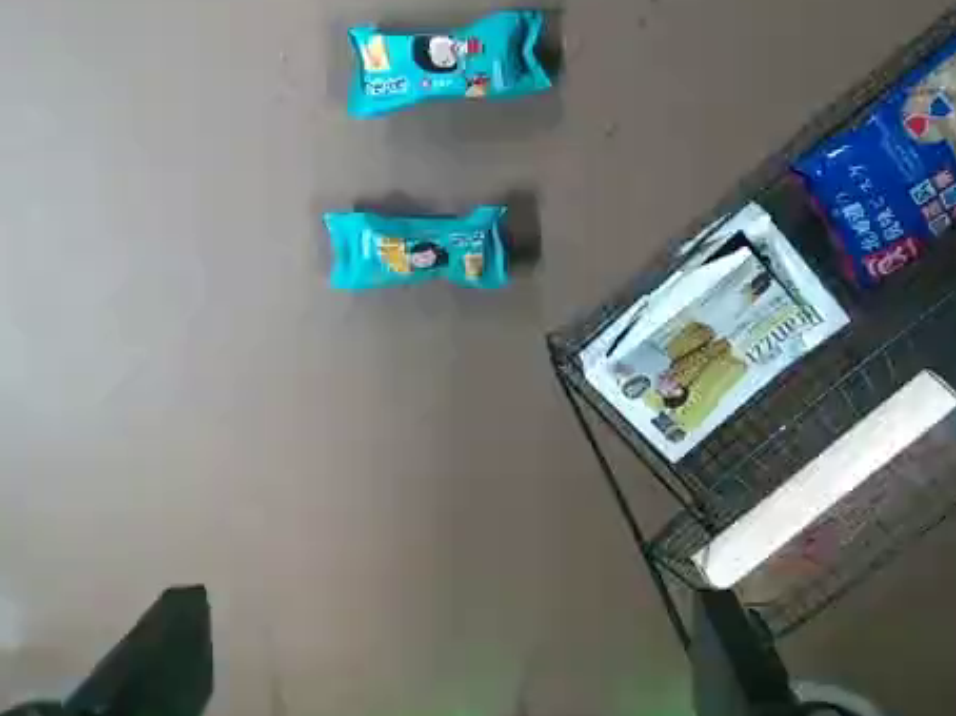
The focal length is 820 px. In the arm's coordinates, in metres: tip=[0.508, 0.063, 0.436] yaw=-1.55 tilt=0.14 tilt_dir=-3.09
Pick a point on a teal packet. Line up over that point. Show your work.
Teal packet: pixel (487, 57)
Going straight down, the gripper lands at: (487, 240)
Error right in the picture ≈ 0.002 m
Error up in the picture ≈ 0.115 m
Picture right, in the arm's axes = (cos(yaw), sin(yaw)) = (cos(-1.55), sin(-1.55)) = (0.021, -1.000)
Picture up, in the arm's axes = (-sin(yaw), cos(yaw)) = (1.000, 0.021)
Move = error right * picture right + error up * picture up = 0.002 * (0.021, -1.000) + 0.115 * (1.000, 0.021) = (0.115, 0.000) m
New position = tip + move = (0.508, 0.063) + (0.115, 0.000) = (0.623, 0.063) m
Length of the move = sqrt(0.115^2 + 0.000^2) = 0.115 m
Already lined up (within 0.02 m)? 0.115 >= 0.02, so no
